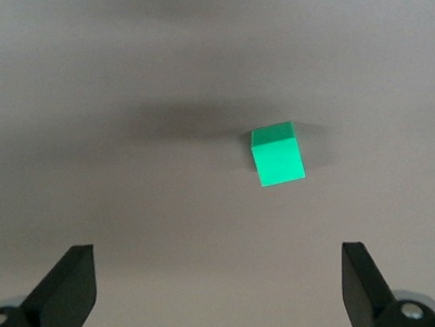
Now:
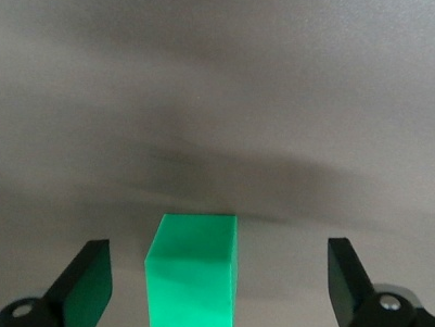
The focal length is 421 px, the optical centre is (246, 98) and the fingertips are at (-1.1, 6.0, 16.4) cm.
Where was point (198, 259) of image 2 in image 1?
[278, 140]
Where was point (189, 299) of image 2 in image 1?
[279, 163]
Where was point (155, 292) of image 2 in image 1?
[261, 162]
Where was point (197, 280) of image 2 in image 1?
[281, 152]
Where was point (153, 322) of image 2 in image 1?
[263, 180]
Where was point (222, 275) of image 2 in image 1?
[293, 145]
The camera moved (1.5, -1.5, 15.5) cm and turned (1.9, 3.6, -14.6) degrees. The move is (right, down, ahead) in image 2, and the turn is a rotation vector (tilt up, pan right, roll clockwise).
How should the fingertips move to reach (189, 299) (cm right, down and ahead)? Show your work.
Same point in image 1: (279, 163)
Lens distortion: small
With the camera's turn undone = (279, 163) rotated by (-1.9, -3.6, 14.6) degrees = (234, 180)
Disparity in y = 180 - 299 = -119 px
Pixels from centre = 180 - 98 = 82 px
Depth = (focal length × move down - pixels from centre × move ahead) / disparity = (421 × (-1.5) - 82 × 15.5) / (-119) = (-631.5 - 1271) / (-119) = -1902.5 / (-119) = 16.0 cm
Right of the camera = (x - centre x) × depth / focal length = (189 - 246) × 16.0 / 421 = -2.2 cm
Down from the camera = (y - centre y) × depth / focal length = (299 - 98) × 16.0 / 421 = 7.6 cm
From the fingertips = (right, down, depth) - fingertips = (-2.2, 7.6, 16.0) - (-1.1, 6.0, 16.4) = (-1.1, 1.6, -0.4) cm
Between the fingers? maybe
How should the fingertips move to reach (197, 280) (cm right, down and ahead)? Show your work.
Same point in image 1: (281, 152)
Lens distortion: small
With the camera's turn undone = (281, 152) rotated by (-1.9, -3.6, 14.6) degrees = (238, 170)
Disparity in y = 170 - 280 = -110 px
Pixels from centre = 170 - 98 = 72 px
Depth = (focal length × move down - pixels from centre × move ahead) / disparity = (421 × (-1.5) - 72 × 15.5) / (-110) = (-631.5 - 1116) / (-110) = -1747.5 / (-110) = 15.9 cm
Right of the camera = (x - centre x) × depth / focal length = (197 - 246) × 15.9 / 421 = -1.9 cm
Down from the camera = (y - centre y) × depth / focal length = (280 - 98) × 15.9 / 421 = 6.9 cm
From the fingertips = (right, down, depth) - fingertips = (-1.9, 6.9, 15.9) - (-1.1, 6.0, 16.4) = (-0.8, 0.9, -0.5) cm
Between the fingers? yes
